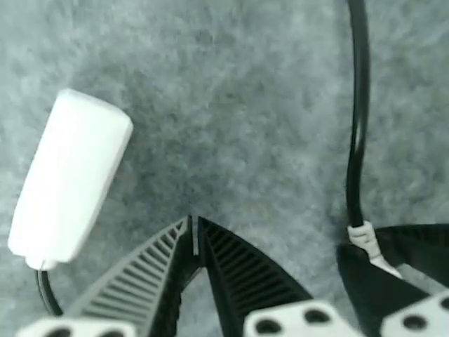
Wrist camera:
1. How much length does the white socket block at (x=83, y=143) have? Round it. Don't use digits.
six centimetres
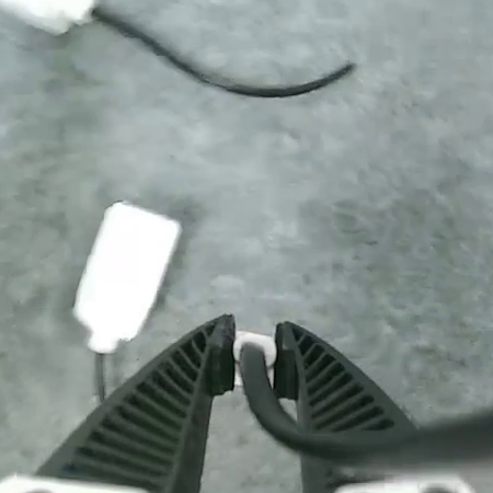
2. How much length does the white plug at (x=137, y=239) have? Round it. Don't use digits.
six centimetres
